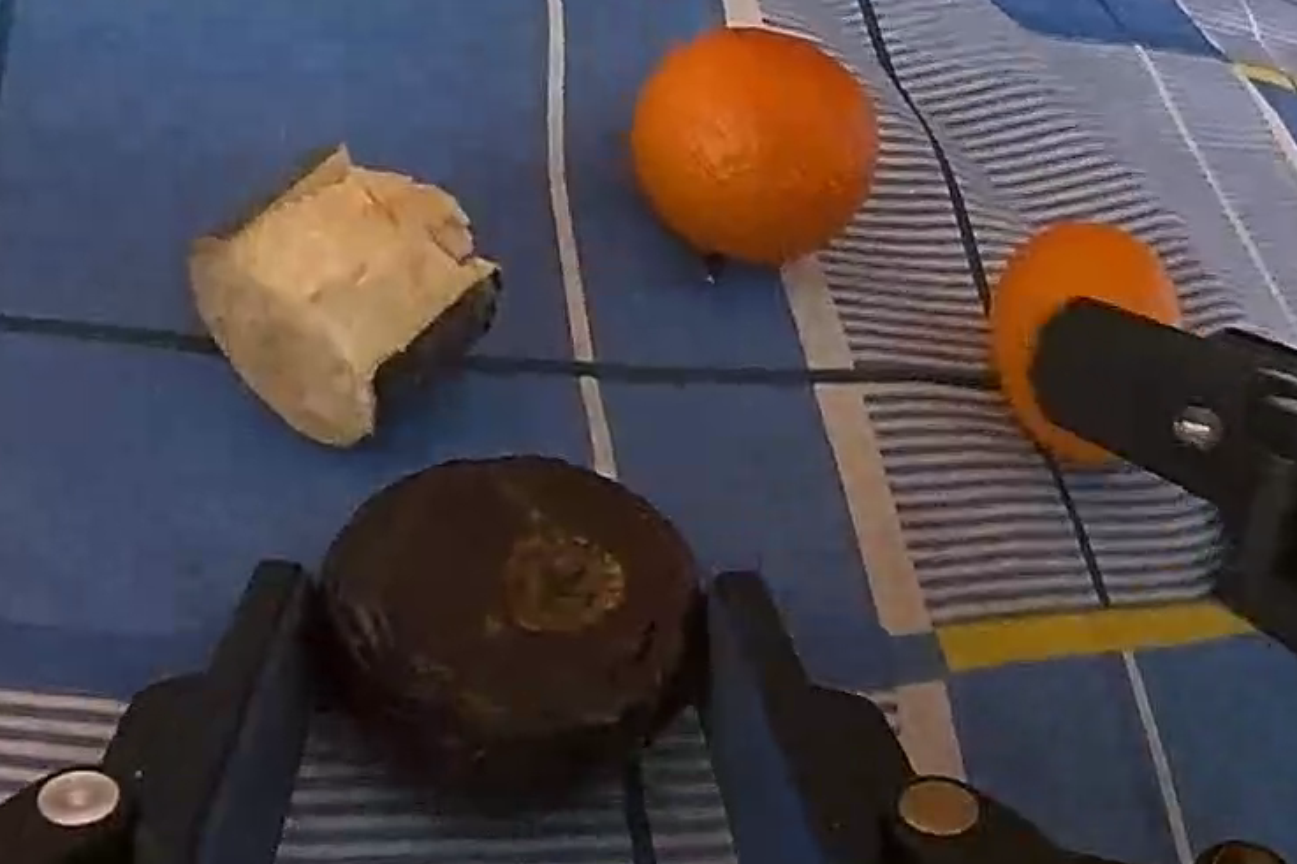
- Starting at the orange seen at (x=752, y=143) in the picture, which horizontal direction leads toward the dark rind seen at (x=442, y=338), right or left?
- Left.
- If two balls were rolled at equal speed straight from the camera, one to the dark brown round fruit seen at (x=514, y=644) and one to the orange seen at (x=752, y=143), which object would be hit later, the orange seen at (x=752, y=143) or the dark brown round fruit seen at (x=514, y=644)?
- The orange.
- Sweeping the orange seen at (x=752, y=143) closer to the dark brown round fruit seen at (x=514, y=644): fingers go on which side of the orange seen at (x=752, y=143), right or left, in the camera view?
- Right.
